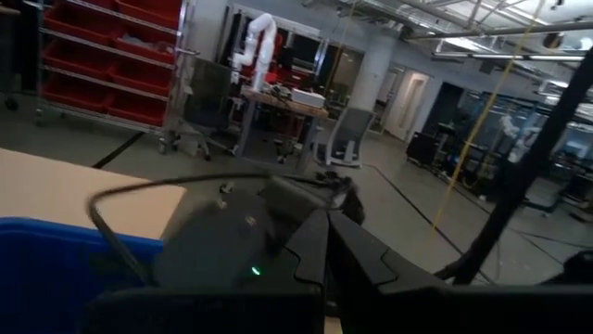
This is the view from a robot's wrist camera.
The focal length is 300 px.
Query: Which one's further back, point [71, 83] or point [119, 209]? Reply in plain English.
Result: Out of point [71, 83] and point [119, 209], the one further from the camera is point [71, 83].
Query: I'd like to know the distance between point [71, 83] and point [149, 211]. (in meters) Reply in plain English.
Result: In the real scene, point [71, 83] and point [149, 211] are separated by 2.99 m, point to point.
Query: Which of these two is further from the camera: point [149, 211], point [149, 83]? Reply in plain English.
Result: Out of point [149, 211] and point [149, 83], the one further from the camera is point [149, 83].
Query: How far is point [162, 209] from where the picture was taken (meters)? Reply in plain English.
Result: Point [162, 209] has a depth from the camera of 0.90 m.
